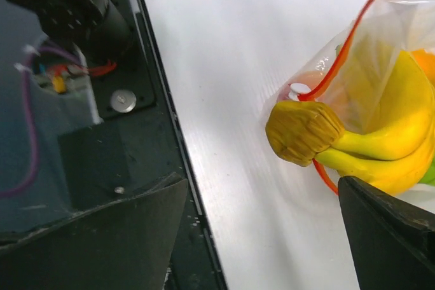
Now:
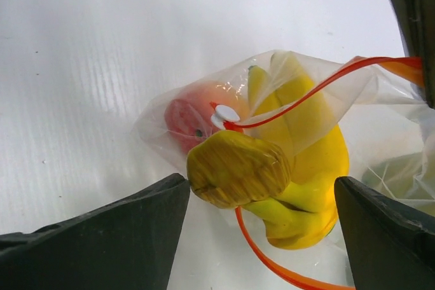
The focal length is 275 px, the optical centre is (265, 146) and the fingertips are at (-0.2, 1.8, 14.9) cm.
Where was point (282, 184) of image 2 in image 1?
[331, 133]
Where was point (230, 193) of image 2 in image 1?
[297, 149]
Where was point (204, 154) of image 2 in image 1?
[271, 123]
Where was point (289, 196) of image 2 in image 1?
[350, 146]
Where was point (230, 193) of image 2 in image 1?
[298, 150]
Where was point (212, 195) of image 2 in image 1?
[287, 155]
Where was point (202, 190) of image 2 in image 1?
[280, 152]
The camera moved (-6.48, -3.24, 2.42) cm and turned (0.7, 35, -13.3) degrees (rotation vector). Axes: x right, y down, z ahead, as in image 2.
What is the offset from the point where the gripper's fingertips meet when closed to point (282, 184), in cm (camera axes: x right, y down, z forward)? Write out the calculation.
In image 1: (331, 133)
Lens distortion: small
Corrected for the turn = (331, 133) rotated by (-0.7, -35, 13.3) degrees = (159, 132)
Parallax in x = 159 − 282 = -123 px
Pixels from centre = 159 − 265 = -106 px
Depth = (focal length × move right − pixels from centre × move ahead) / parallax = (275 × (-6.48) − (-106) × 2.42) / (-123) = (-1782 − (-256.52)) / (-123) = -1525.48 / (-123) = 12.4 cm
Right of the camera = (x − centre x) × depth / focal length = (282 − 265) × 12.4 / 275 = 0.8 cm
Down from the camera = (y − centre y) × depth / focal length = (184 − 146) × 12.4 / 275 = 1.7 cm
Offset = (right, down, depth) − fingertips = (0.8, 1.7, 12.4) − (-0.2, 1.8, 14.9) = (1.0, -0.1, -2.5) cm
Between the fingers? no
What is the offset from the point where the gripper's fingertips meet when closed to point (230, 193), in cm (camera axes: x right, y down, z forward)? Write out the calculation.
In image 1: (297, 149)
Lens distortion: small
Corrected for the turn = (297, 149) rotated by (-0.7, -35, 13.3) degrees = (116, 140)
Parallax in x = 116 − 230 = -114 px
Pixels from centre = 116 − 265 = -149 px
Depth = (focal length × move right − pixels from centre × move ahead) / parallax = (275 × (-6.48) − (-149) × 2.42) / (-114) = (-1782 − (-360.58)) / (-114) = -1421.42 / (-114) = 12.5 cm
Right of the camera = (x − centre x) × depth / focal length = (230 − 265) × 12.5 / 275 = -1.6 cm
Down from the camera = (y − centre y) × depth / focal length = (193 − 146) × 12.5 / 275 = 2.1 cm
Offset = (right, down, depth) − fingertips = (-1.6, 2.1, 12.5) − (-0.2, 1.8, 14.9) = (-1.4, 0.3, -2.4) cm
Between the fingers? maybe
